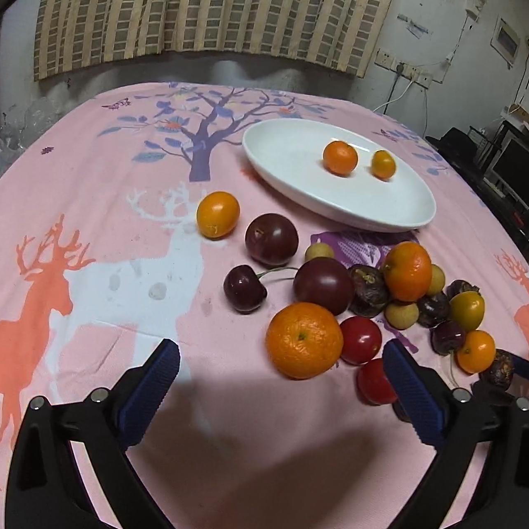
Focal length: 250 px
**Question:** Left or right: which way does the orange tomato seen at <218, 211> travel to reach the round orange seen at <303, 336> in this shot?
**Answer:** right

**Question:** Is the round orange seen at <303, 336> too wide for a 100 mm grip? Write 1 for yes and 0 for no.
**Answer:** 0

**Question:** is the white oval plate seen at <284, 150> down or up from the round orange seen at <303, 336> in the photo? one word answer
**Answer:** up

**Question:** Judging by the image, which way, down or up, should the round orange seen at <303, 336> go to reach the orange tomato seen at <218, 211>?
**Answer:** up

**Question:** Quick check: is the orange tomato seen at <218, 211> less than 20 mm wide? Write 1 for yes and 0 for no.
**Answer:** 0

